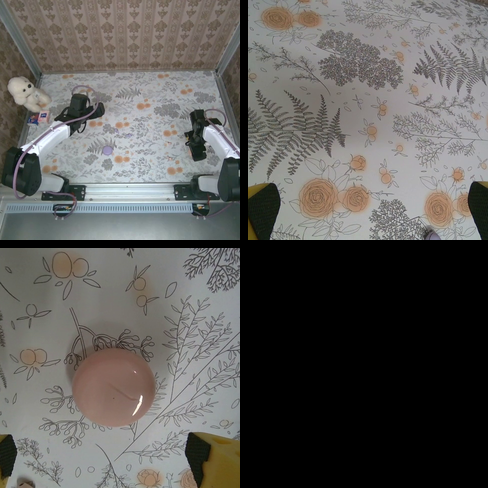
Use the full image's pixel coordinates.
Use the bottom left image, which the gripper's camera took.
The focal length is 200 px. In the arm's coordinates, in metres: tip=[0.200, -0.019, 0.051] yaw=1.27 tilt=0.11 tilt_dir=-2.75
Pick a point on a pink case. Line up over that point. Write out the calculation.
Pink case: at (113, 386)
Going straight down, the gripper lands at: (103, 412)
Gap right in the picture ≈ 0.006 m
Gap up in the picture ≈ 0.018 m
Picture right, in the arm's axes = (cos(yaw), sin(yaw)) = (cos(1.27), sin(1.27)) = (0.296, 0.955)
Picture up, in the arm's axes = (-sin(yaw), cos(yaw)) = (-0.955, 0.296)
Move = gap right × picture right + gap up × picture up = 0.006 × (0.296, 0.955) + 0.018 × (-0.955, 0.296) = (-0.015, 0.011) m
New position = tip + move = (0.200, -0.019) + (-0.015, 0.011) = (0.185, -0.008) m
Length of the move = √((-0.015)² + 0.011²) = 0.019 m
Lined up before moving (within 0.02 m)? 0.019 < 0.02, so yes
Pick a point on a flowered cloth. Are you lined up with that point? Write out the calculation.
Flowered cloth: at (12, 308)
Going straight down, the gripper lands at: (103, 412)
Gap right in the picture ≈ -0.054 m
Gap up in the picture ≈ 0.060 m
Picture right, in the arm's axes = (cos(yaw), sin(yaw)) = (cos(1.27), sin(1.27)) = (0.296, 0.955)
Picture up, in the arm's axes = (-sin(yaw), cos(yaw)) = (-0.955, 0.296)
Move = gap right × picture right + gap up × picture up = -0.054 × (0.296, 0.955) + 0.060 × (-0.955, 0.296) = (-0.073, -0.034) m
New position = tip + move = (0.200, -0.019) + (-0.073, -0.034) = (0.127, -0.053) m
Length of the move = √((-0.073)² + (-0.034)²) = 0.081 m
Lined up (within 0.02 m)? 0.081 ≥ 0.02, so no
